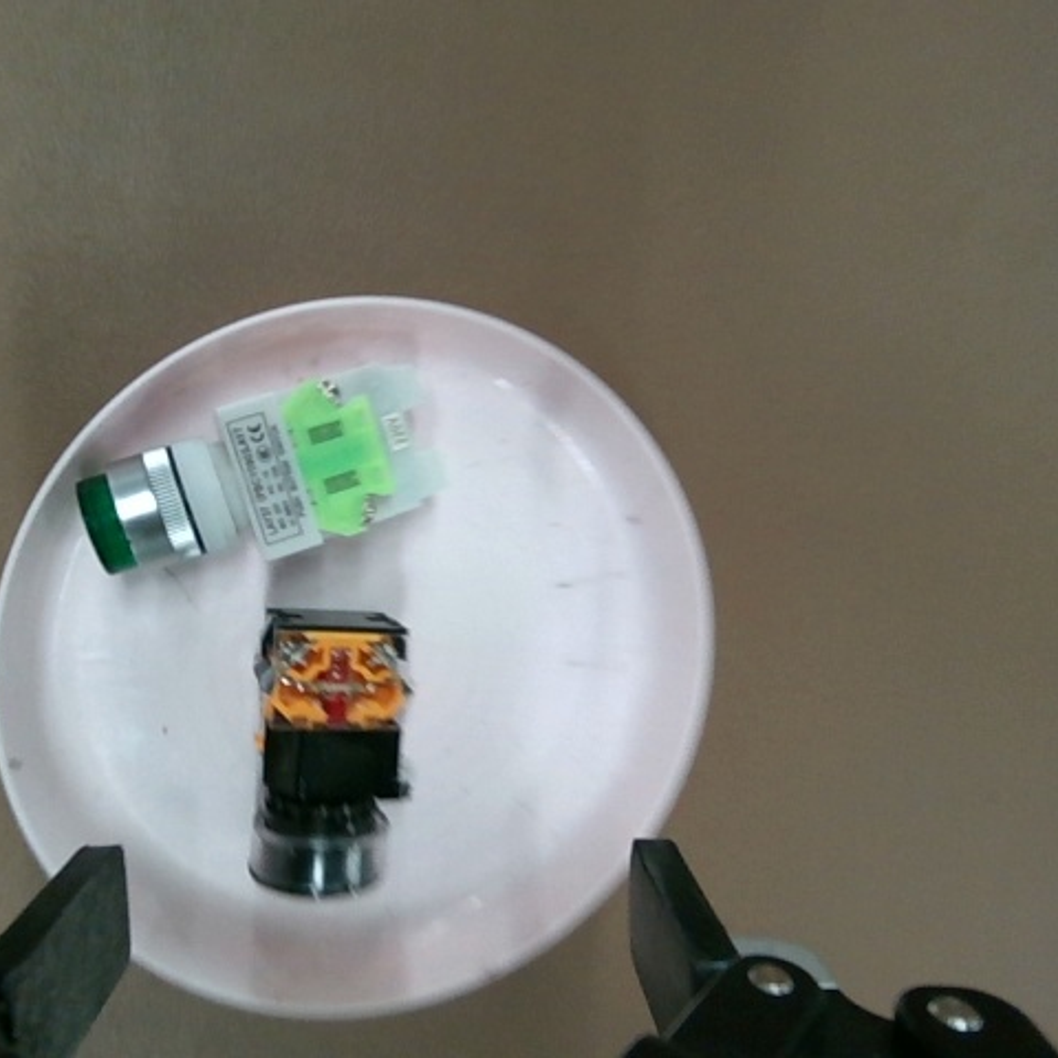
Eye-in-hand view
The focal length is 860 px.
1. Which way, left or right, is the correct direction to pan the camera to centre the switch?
Left.
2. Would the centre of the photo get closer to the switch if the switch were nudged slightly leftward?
No.
